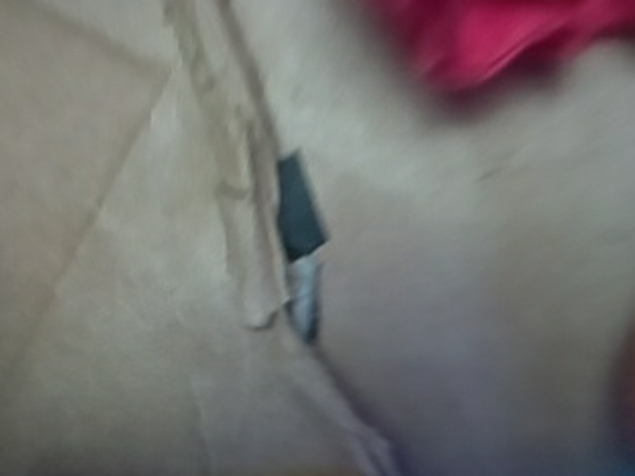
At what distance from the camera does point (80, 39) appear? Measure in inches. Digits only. 3.9
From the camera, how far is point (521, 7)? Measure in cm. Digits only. 7.6
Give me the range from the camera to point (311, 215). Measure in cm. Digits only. 9.7
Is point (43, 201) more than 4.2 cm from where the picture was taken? yes
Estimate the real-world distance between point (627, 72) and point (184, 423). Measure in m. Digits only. 0.080
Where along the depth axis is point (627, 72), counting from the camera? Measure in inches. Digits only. 3.6
